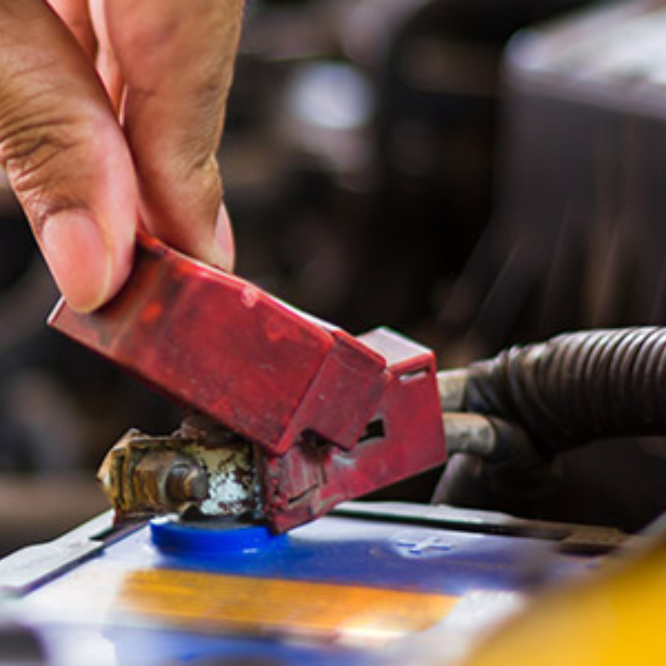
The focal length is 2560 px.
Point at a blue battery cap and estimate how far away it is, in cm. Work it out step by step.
Position in the image: (212, 538)
Edge pixels: (149, 536), (285, 540)
Apparent size = √((285 - 149)² + (540 - 536)²) = 136 px
Actual size ≈ 2.8 cm
Depth = focal length · actual size / apparent size = 2560 · 2.8 / 136 = 52.7 cm
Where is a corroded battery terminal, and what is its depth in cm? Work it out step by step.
Position in the image: (180, 473)
Edge pixels: (98, 476), (256, 471)
Apparent size = √((256 - 98)² + (476 - 471)²) = 158 px
Actual size ≈ 3.2 cm
Depth = focal length · actual size / apparent size = 2560 · 3.2 / 158 = 51.8 cm
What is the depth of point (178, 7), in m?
0.55
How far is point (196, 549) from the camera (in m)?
0.53
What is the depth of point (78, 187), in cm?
53.5
